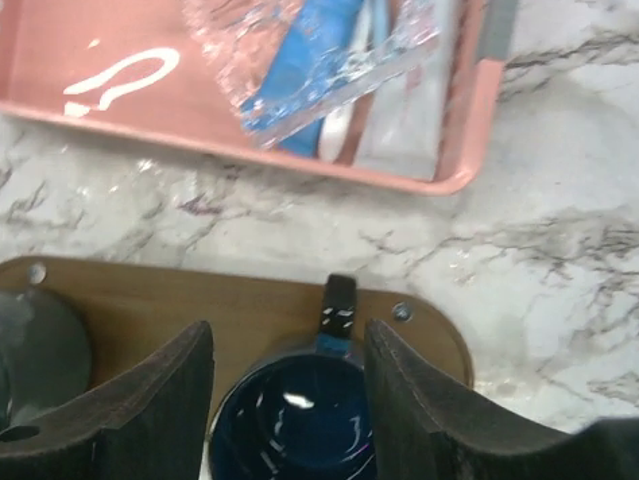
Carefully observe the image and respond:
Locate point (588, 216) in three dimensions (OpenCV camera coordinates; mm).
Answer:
(163, -14, 323)

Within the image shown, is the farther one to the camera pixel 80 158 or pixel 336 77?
pixel 80 158

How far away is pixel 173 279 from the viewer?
307mm

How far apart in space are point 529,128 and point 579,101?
0.109 ft

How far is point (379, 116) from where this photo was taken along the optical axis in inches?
11.72

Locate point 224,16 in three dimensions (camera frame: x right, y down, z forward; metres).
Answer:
(-0.044, -0.103, 0.247)

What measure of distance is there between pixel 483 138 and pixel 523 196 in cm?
9.7

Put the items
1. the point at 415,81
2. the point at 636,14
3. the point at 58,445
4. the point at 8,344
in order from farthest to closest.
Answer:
the point at 636,14
the point at 415,81
the point at 8,344
the point at 58,445

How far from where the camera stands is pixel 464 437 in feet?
0.227

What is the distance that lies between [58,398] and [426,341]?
0.659ft

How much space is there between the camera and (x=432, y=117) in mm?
284

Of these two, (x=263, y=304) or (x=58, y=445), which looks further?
(x=263, y=304)

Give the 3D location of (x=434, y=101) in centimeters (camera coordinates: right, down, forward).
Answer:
(6.1, -7.3, 28.4)

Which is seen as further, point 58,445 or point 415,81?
point 415,81

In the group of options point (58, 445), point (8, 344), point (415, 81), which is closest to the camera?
point (58, 445)

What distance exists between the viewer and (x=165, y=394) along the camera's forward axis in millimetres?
97

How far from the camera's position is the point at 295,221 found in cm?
33.1

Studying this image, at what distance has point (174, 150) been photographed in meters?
0.334

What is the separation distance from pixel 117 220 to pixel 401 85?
7.57 inches

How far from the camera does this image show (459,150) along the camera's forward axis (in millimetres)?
250

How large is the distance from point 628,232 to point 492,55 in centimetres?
15.6

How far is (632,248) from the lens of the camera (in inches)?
12.66

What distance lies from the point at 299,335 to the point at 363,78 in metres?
0.144
